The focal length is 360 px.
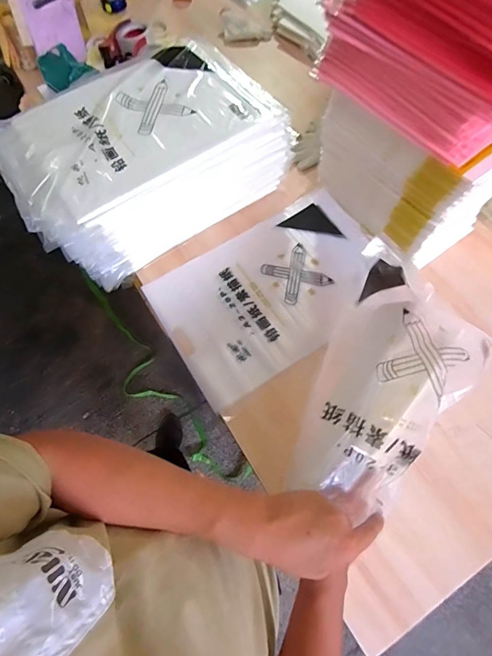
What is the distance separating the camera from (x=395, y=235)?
0.765 metres

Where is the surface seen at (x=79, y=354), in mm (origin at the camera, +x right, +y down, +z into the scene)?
(-685, 112, 1450)

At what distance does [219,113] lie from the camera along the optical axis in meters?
0.684

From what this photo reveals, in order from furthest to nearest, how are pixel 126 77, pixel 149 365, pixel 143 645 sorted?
pixel 149 365, pixel 126 77, pixel 143 645

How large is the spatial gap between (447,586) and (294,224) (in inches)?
28.23

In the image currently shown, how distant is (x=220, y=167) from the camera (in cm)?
70.7

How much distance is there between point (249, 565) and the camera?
1.357ft

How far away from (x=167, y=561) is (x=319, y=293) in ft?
1.864

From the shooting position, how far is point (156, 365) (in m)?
1.430

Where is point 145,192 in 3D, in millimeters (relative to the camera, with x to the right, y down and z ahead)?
(-179, -238, 638)

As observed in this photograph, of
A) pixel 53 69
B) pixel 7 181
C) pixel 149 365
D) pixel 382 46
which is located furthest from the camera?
pixel 149 365

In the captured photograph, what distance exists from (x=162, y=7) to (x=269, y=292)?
3.338ft

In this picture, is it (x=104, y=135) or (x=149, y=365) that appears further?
(x=149, y=365)

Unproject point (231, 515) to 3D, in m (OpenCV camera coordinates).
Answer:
(-0.014, 0.182, 0.343)

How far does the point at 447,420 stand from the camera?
66.0 centimetres

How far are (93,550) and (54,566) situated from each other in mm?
46

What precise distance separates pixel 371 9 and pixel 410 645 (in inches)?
65.56

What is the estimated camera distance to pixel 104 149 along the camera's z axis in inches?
24.77

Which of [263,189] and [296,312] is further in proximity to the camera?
[263,189]

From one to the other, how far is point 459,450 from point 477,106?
0.530 meters

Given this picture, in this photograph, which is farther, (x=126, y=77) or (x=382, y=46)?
(x=126, y=77)

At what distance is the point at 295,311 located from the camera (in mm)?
744

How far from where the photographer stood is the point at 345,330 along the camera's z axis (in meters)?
0.526
